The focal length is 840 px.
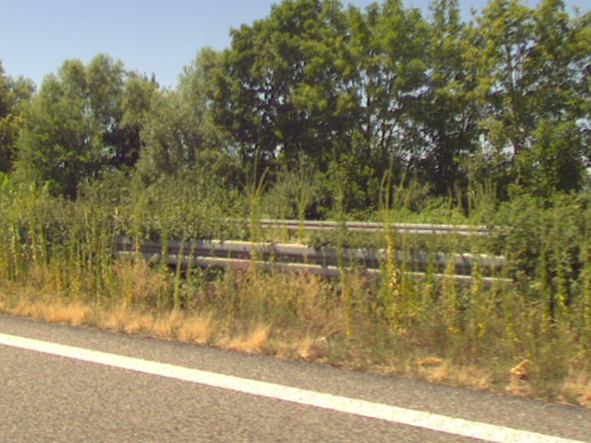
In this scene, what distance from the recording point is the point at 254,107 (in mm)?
38395

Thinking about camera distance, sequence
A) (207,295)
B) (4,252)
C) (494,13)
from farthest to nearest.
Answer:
(494,13) > (4,252) > (207,295)

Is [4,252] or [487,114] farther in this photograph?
[487,114]

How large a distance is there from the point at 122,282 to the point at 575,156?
877 inches

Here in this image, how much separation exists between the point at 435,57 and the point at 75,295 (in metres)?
26.8

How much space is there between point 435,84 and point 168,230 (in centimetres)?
2620

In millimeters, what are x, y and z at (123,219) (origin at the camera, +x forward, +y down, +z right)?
(10739, -27, -2241)

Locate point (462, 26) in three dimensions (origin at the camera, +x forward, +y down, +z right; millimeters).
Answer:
(34517, -7655, 6649)

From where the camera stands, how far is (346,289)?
8.27m

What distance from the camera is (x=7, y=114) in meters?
50.8

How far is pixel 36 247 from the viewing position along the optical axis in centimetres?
1131

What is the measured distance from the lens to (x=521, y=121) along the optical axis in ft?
105

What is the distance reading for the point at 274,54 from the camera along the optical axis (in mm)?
35878

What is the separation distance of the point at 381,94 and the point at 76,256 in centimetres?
2638

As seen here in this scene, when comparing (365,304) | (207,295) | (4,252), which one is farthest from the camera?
(4,252)

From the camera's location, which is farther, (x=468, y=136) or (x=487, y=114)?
(x=487, y=114)

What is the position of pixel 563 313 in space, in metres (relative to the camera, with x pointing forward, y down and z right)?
(7.20, 0.72, 2.15)

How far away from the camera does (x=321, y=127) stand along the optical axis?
36475mm

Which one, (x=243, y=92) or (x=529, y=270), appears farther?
(x=243, y=92)

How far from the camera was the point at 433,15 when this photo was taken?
34.1 metres

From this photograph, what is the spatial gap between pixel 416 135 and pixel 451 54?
5.61 m

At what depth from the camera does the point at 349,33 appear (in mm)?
35130

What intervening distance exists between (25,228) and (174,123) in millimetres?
29242
